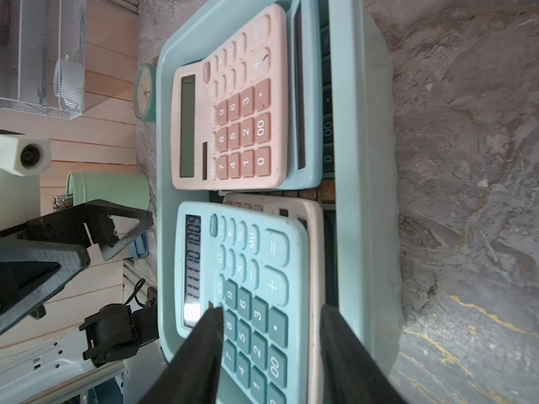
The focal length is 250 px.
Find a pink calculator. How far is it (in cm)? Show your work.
Location: (229, 94)
Endpoints: (229, 38), (229, 189)
Size in the image = 189 - 38 = 151 px
Physical size ~ 11.7 cm
Depth = focal length * physical size / size in the image = 250 * 11.7 / 151 = 19.4 cm
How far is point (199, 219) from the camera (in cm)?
22.1
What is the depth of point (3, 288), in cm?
17.5
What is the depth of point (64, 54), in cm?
58.6
